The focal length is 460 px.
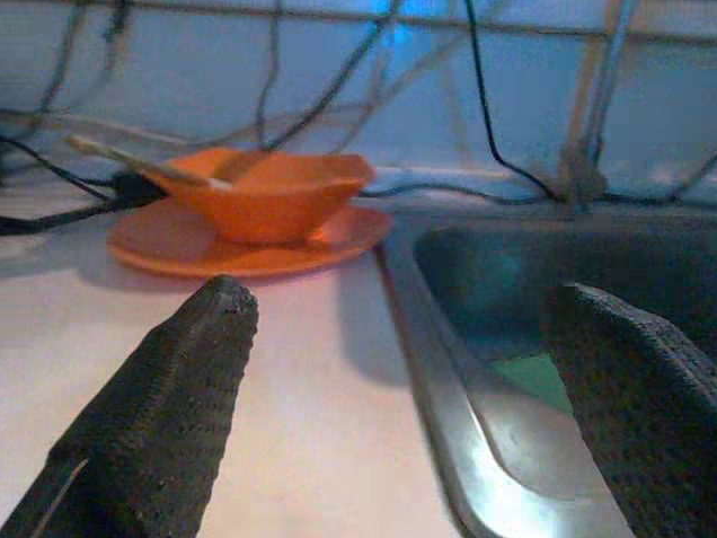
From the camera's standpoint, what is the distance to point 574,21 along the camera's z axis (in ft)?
1.654

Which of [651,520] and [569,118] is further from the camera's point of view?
[569,118]

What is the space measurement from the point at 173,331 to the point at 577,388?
0.244 ft

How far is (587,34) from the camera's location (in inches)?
20.06

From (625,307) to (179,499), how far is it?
8.1cm

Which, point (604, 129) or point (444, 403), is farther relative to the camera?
point (604, 129)

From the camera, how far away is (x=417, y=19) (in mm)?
489

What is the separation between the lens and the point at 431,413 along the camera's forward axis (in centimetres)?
20.1

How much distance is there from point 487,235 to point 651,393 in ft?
1.469

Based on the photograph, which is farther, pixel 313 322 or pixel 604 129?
pixel 604 129

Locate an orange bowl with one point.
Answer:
[268,192]

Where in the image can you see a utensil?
(133, 164)

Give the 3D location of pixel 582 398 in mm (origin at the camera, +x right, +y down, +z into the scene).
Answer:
(42, 24, 84)

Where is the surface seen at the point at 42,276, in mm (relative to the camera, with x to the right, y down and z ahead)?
(-221, 6, 320)

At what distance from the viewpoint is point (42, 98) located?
50.8cm

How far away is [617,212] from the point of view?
56.6cm

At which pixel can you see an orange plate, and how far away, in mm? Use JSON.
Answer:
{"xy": [240, 259], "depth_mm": 351}

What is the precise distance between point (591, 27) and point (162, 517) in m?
0.612

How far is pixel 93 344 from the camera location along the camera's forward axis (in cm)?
24.9

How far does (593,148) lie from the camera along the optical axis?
0.528 meters
